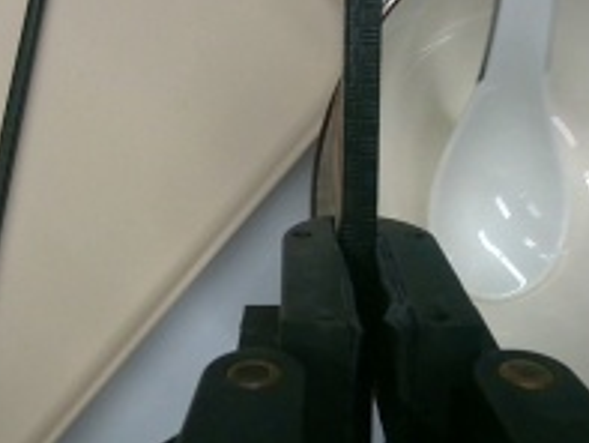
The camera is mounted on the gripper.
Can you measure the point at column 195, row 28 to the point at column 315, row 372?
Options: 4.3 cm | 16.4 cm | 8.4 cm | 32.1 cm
16.4 cm
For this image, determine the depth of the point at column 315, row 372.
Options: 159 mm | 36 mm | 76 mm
76 mm
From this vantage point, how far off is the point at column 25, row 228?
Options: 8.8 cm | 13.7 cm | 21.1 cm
21.1 cm
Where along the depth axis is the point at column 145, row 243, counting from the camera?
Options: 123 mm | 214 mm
214 mm
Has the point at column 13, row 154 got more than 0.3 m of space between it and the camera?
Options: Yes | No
No
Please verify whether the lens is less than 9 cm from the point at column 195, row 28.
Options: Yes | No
No
